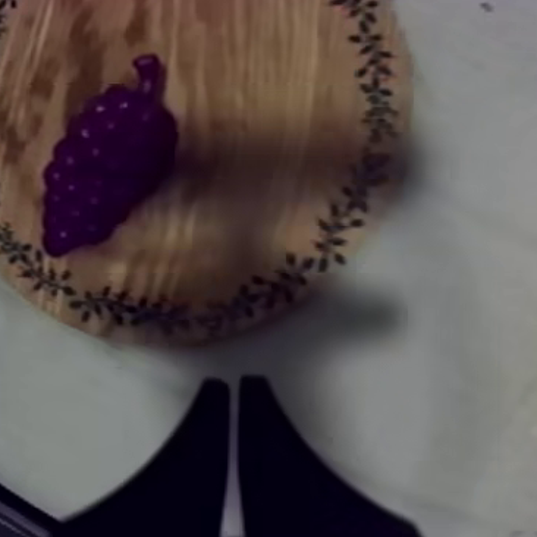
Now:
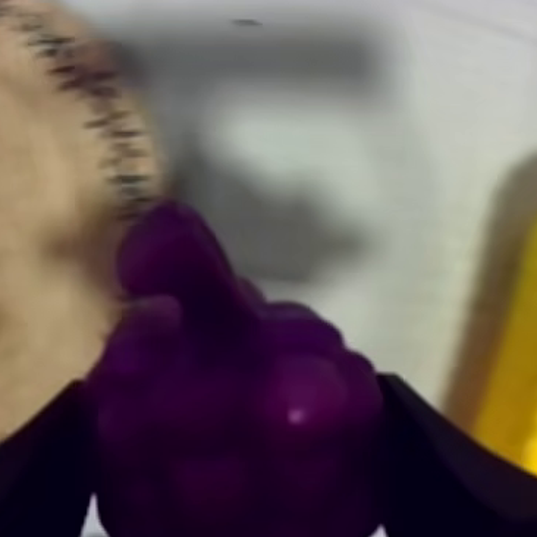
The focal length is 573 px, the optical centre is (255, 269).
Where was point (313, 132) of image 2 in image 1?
[531, 108]
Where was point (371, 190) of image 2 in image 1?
out of view
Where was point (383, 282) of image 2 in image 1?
out of view
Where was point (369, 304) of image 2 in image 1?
out of view
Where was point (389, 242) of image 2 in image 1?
out of view
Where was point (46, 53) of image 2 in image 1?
out of view
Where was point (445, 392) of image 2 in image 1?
out of view
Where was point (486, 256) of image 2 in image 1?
out of view
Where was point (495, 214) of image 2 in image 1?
out of view
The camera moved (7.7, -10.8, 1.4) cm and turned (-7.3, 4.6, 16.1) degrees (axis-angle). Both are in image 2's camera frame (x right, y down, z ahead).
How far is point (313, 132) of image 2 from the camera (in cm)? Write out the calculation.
Same point in image 1: (531, 108)
Lens distortion: too large to triangulate
Estimated depth ≈ 29.8 cm
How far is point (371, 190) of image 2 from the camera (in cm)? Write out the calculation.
Same point in image 1: out of view, so can't triangulate
Estimated depth ≈ 30.3 cm
